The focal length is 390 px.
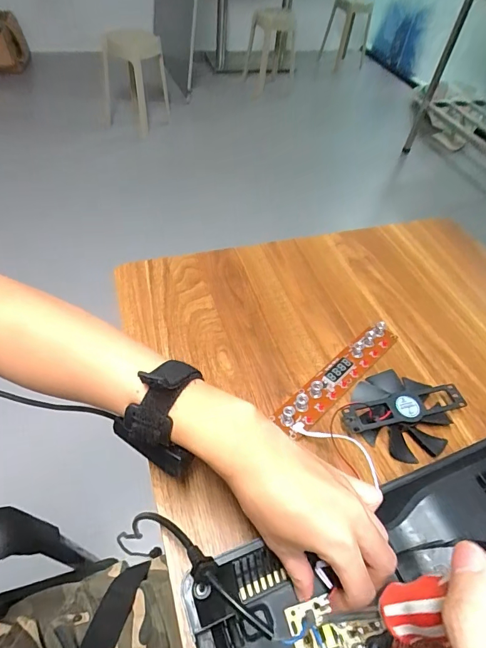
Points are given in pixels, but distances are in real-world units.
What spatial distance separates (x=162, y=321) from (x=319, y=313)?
0.686 ft

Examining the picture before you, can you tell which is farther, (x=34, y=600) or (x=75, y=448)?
(x=75, y=448)

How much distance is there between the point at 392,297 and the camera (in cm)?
56.4

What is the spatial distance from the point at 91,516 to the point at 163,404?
0.520 meters

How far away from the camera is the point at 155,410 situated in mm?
268

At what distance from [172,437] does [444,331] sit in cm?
42.0

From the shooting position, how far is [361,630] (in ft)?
0.934

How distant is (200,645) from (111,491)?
18.15 inches

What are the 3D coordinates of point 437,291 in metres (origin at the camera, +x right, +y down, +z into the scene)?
(0.288, -0.049, 0.582)

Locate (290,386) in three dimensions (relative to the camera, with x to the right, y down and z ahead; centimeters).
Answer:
(5.6, 7.4, 45.5)

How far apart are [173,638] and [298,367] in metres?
0.327

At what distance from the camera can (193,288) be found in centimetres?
54.5

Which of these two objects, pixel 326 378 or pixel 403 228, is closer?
pixel 326 378

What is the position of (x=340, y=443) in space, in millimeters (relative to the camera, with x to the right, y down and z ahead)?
(102, 125, 409)

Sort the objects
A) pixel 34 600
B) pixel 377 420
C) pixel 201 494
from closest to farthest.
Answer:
pixel 201 494, pixel 377 420, pixel 34 600

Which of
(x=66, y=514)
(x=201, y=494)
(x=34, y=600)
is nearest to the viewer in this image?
(x=201, y=494)

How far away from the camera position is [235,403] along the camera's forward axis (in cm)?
28.4

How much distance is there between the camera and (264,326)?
1.684ft

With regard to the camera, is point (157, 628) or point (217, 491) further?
point (157, 628)

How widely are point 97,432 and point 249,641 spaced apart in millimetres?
444

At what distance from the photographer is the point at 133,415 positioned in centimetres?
27.3

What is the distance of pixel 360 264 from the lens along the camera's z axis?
604 mm

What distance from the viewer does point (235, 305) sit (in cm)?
53.0
